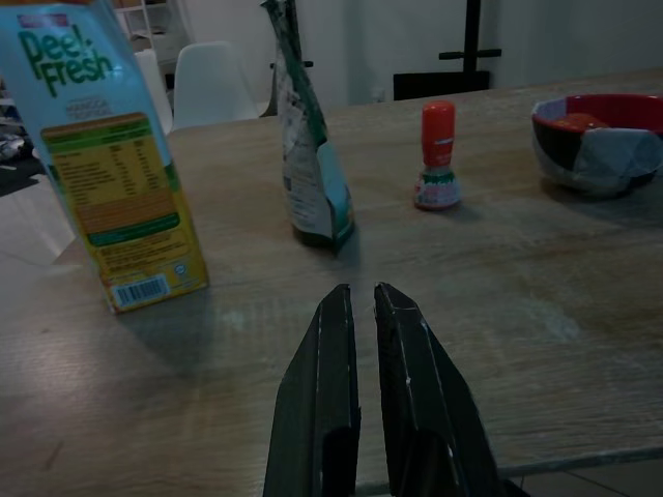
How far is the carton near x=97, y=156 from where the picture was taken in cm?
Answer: 23.3 cm
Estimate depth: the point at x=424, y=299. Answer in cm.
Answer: 26.8 cm
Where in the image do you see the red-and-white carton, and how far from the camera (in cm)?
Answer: I don't see any red-and-white carton in this image.
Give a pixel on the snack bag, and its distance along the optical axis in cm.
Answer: x=305, y=156, 28.3 cm
